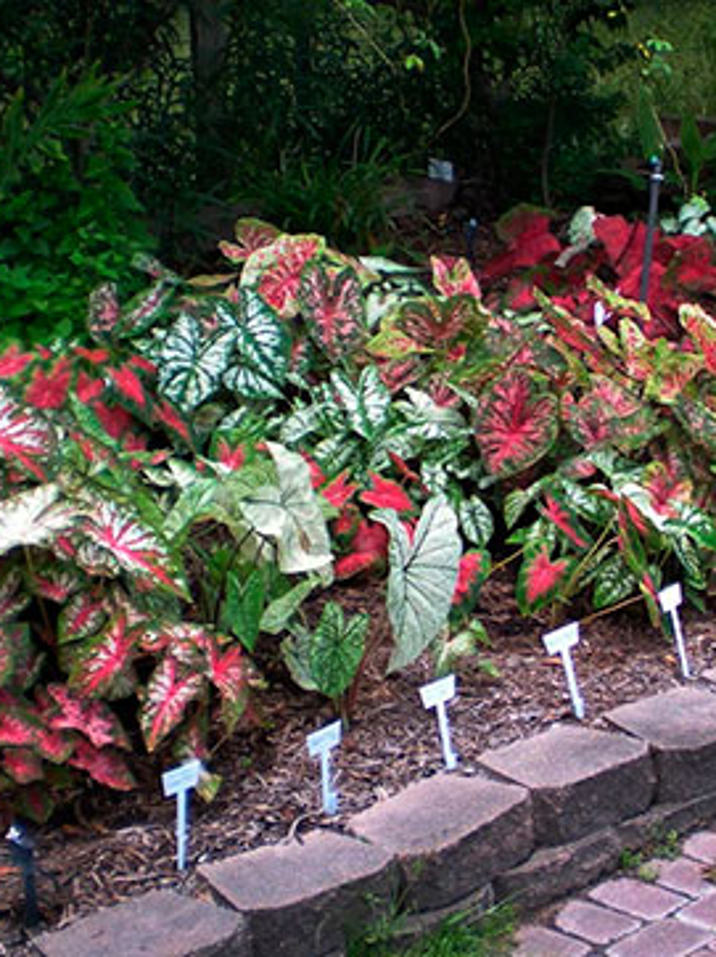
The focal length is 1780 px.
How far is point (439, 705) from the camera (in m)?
3.045
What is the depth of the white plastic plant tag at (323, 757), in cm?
286.7
